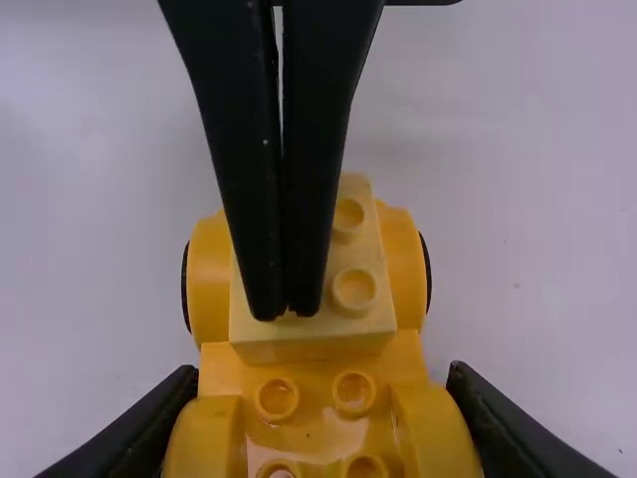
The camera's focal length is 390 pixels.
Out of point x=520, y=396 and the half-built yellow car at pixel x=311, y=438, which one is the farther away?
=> point x=520, y=396
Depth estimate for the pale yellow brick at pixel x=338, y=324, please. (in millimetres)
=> 77 millimetres
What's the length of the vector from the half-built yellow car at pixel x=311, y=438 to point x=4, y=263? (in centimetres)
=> 11.4 centimetres
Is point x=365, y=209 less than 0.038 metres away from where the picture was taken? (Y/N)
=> N
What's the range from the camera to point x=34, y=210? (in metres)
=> 0.136 metres
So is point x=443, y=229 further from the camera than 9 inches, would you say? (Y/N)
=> N
